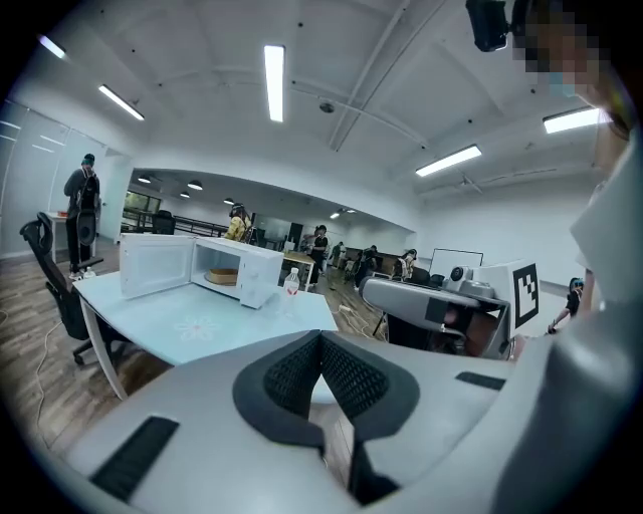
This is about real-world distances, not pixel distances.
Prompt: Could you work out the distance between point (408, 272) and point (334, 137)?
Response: 3.33 m.

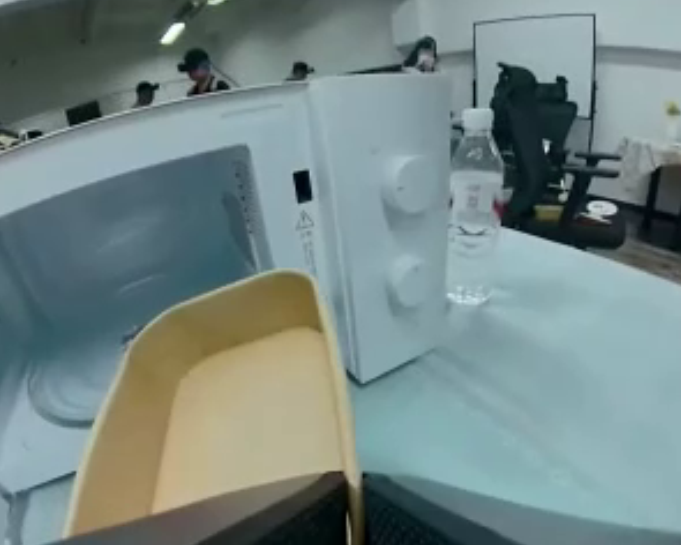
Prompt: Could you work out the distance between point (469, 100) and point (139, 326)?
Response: 3.90 m.

